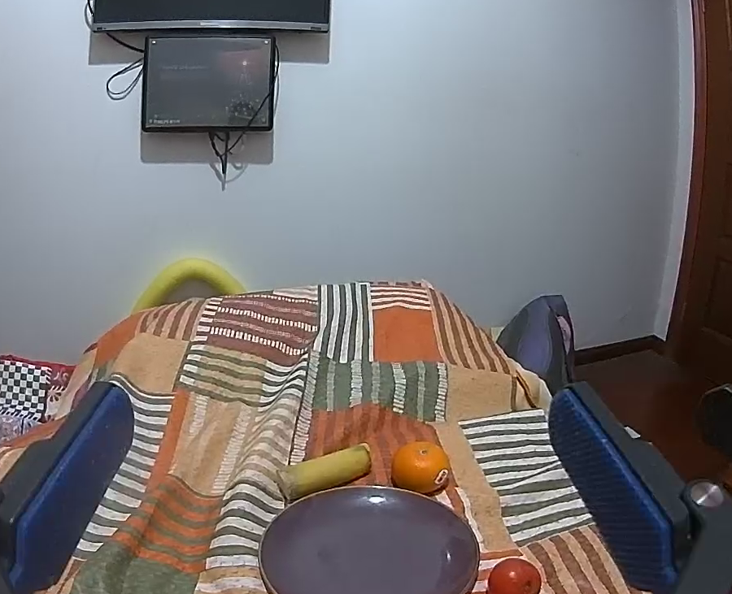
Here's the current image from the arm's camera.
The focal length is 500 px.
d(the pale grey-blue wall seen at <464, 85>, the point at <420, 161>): 0.31 metres.
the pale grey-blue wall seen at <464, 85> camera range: 1.57 metres.
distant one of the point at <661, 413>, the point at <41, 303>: The point at <661, 413>.
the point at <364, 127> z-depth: 1.52 metres.
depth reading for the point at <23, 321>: 1.39 metres.
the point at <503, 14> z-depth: 1.52 metres.
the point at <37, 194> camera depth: 1.29 metres.
